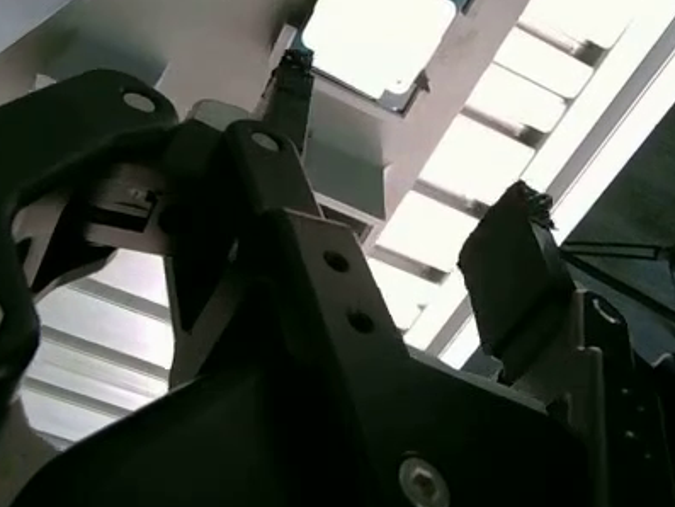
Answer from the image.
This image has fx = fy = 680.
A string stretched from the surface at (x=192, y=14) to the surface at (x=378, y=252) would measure 0.133 m.
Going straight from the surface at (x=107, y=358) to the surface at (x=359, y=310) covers 0.303 m.
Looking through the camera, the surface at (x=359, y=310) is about 0.082 m away.
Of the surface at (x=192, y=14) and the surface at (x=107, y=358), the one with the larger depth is the surface at (x=107, y=358).
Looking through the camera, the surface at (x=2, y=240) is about 0.073 m away.
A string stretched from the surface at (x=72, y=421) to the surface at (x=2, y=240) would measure 0.344 m.
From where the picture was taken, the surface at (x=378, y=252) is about 0.313 m away.
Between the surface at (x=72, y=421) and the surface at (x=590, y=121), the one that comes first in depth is the surface at (x=590, y=121).
